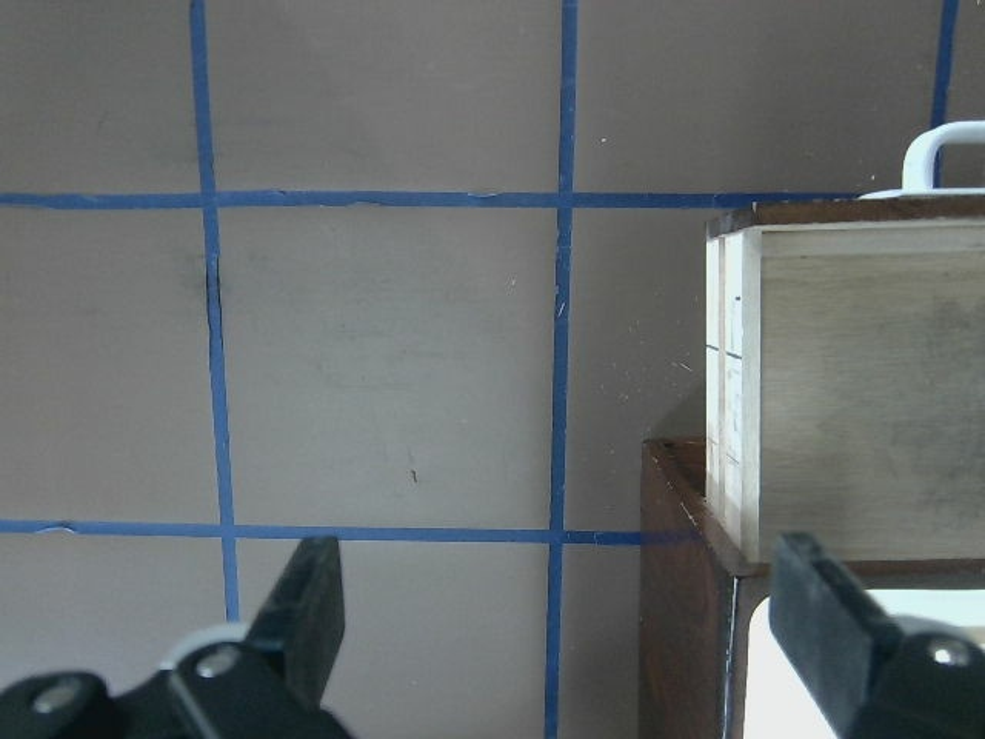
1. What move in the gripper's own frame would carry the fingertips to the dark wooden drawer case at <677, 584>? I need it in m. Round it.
right by 0.08, down by 0.12, forward by 0.21
